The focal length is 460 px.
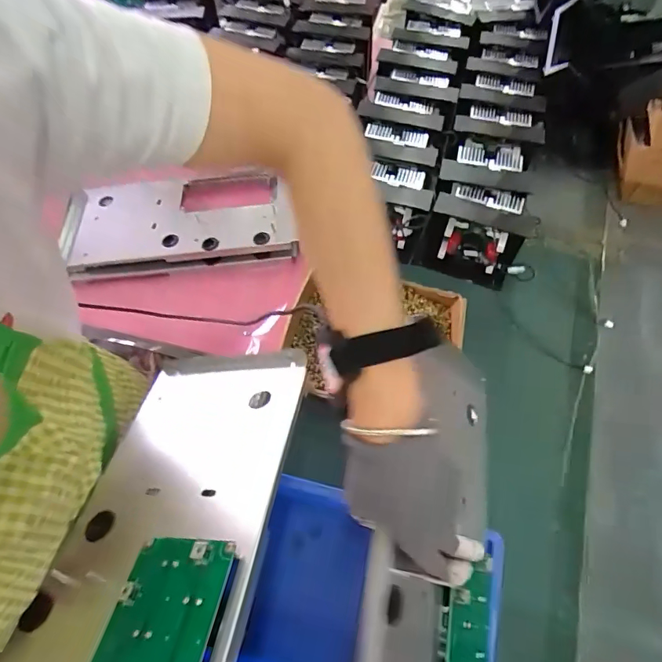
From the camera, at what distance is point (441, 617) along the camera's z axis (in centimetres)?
40.0

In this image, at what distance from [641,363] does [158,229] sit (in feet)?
2.487

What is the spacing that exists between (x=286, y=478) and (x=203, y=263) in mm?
370

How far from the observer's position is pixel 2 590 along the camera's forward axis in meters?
0.302

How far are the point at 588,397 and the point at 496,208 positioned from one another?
293mm

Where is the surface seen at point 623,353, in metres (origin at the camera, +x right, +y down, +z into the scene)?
(0.419, 0.032, 0.657)

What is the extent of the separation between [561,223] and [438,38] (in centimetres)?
38.6

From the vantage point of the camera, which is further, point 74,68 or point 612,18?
point 612,18

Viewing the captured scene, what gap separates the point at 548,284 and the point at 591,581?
404 millimetres

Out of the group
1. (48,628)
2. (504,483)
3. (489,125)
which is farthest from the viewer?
(489,125)

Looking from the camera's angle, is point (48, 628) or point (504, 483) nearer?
point (48, 628)

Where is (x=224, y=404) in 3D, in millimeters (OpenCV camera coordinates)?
(-118, 81, 508)

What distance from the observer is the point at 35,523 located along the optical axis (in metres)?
0.278

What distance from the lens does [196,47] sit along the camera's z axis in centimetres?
23.5

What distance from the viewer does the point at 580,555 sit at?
0.554 m

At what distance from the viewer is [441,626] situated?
0.400 meters

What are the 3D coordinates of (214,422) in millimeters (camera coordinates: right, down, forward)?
(-130, 102, 514)

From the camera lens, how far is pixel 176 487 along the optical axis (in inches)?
20.31

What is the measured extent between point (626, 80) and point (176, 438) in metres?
0.817

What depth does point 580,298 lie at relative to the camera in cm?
69.4

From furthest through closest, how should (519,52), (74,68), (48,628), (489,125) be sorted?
1. (519,52)
2. (489,125)
3. (48,628)
4. (74,68)

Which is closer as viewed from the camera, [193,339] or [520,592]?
[520,592]

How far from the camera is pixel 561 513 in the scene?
0.590 m
